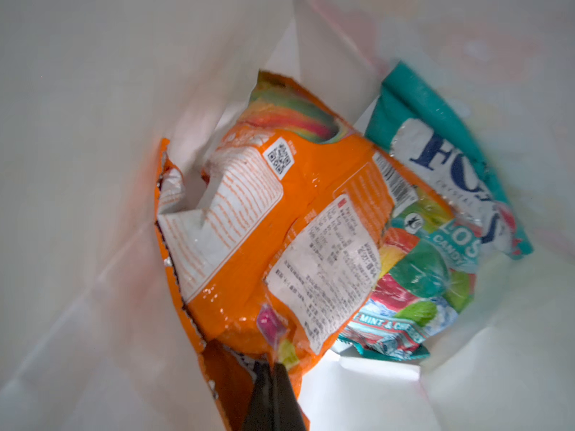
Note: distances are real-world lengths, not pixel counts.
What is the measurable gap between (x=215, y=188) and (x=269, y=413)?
0.08 meters

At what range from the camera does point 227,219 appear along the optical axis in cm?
10.6

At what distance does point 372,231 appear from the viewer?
0.13 meters

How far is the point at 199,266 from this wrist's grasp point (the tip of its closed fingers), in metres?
0.05

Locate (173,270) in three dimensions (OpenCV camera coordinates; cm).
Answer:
(-4.8, 2.2, 9.6)

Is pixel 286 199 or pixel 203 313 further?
pixel 286 199

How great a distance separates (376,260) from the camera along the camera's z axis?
0.420 feet

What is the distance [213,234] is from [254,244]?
1.9cm

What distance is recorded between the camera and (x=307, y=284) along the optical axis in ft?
0.37

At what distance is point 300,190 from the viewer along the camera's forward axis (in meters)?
0.12

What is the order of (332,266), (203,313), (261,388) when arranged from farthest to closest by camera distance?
(332,266), (203,313), (261,388)

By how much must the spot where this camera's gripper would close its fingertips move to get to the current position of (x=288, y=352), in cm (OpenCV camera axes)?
(0.7, 0.0, 1.1)

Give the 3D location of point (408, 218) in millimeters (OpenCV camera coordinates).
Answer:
(68, 2, 142)

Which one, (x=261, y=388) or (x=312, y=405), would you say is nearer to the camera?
(x=261, y=388)

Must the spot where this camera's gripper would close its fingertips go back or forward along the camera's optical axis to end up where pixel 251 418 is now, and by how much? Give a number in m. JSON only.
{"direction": "back", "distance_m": 0.029}

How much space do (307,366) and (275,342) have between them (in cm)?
1.9

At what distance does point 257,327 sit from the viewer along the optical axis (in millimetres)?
100

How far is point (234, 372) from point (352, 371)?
0.12m

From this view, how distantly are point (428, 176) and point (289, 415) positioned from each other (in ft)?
0.47

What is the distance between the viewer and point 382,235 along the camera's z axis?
133 mm

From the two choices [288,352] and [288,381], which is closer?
[288,381]

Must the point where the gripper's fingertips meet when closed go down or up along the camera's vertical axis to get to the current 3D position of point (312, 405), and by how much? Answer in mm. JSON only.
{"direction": "down", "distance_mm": 59}

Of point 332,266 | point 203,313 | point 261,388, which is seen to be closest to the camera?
point 261,388

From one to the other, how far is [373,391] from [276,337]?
0.12 metres

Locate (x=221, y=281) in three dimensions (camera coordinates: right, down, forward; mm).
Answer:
(-29, 27, 100)

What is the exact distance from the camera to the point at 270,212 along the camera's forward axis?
4.54 inches

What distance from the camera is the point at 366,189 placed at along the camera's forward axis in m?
0.13
